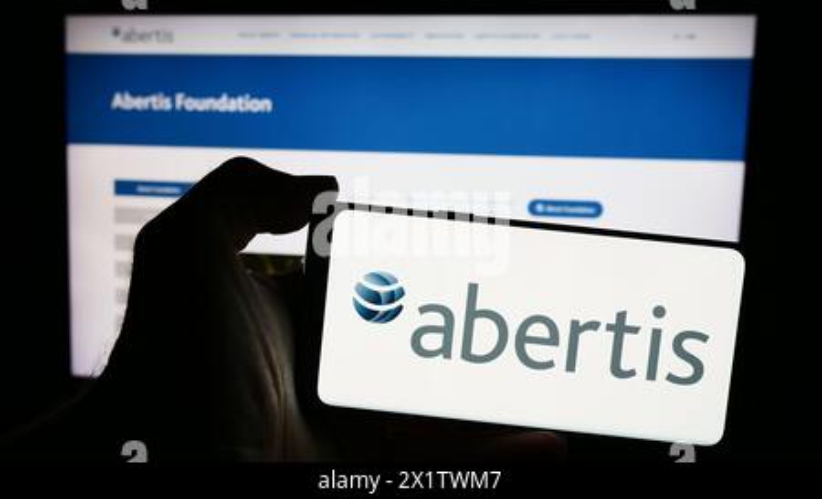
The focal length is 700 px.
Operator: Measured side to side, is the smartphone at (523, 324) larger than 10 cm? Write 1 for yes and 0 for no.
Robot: 0
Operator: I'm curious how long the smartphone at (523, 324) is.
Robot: 14.8 cm end to end.
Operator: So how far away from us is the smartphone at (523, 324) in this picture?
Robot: Looks like 24.4 cm.
